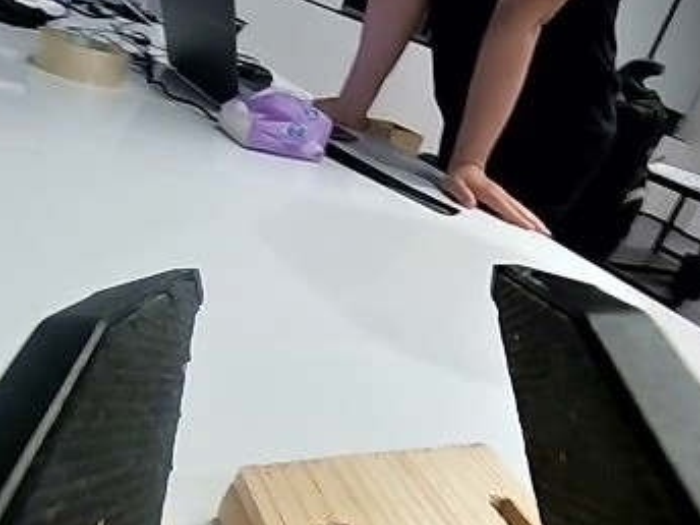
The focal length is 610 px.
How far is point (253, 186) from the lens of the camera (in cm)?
63.6

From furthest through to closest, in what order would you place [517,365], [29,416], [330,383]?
1. [330,383]
2. [517,365]
3. [29,416]

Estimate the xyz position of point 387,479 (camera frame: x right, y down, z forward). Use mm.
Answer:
(15, 88, 254)

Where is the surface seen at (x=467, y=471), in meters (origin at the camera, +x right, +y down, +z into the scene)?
(0.051, 0.092, 0.279)

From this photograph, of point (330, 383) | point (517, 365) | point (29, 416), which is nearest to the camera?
point (29, 416)

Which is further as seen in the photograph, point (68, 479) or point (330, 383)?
point (330, 383)

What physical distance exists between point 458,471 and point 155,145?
49.9 centimetres

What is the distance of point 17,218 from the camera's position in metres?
0.393

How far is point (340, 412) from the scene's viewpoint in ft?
1.070

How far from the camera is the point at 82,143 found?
0.571 m

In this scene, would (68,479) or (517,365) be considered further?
(517,365)

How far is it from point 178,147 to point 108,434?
25.21 inches

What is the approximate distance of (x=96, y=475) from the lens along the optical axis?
65mm

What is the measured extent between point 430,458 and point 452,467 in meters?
0.011

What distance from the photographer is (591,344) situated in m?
0.070

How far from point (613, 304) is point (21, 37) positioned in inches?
41.53

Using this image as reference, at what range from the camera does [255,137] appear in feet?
2.533

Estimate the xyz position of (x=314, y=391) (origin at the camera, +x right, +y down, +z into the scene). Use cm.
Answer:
(-1.9, 6.9, 33.3)

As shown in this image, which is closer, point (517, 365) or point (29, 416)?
point (29, 416)

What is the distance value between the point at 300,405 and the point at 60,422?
0.867 feet

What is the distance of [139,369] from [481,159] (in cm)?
91.7

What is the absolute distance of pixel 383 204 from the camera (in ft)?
2.491

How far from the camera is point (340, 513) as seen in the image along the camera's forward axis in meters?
0.228
